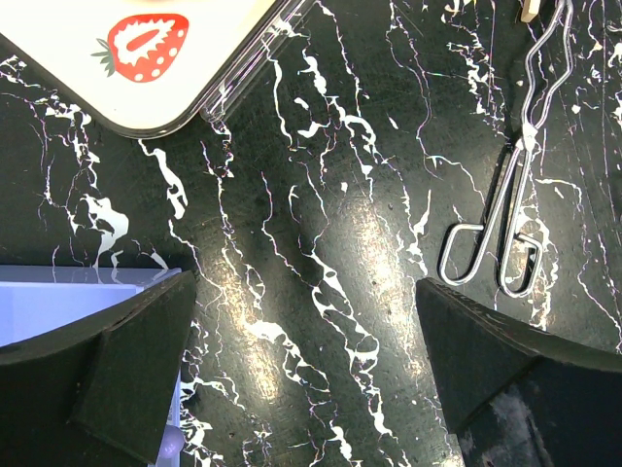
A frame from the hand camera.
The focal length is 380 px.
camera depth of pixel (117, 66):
26.0cm
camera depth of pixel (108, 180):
27.0cm
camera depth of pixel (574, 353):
7.6cm
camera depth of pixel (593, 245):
29.5cm
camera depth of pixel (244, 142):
27.5cm
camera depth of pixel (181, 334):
13.2cm
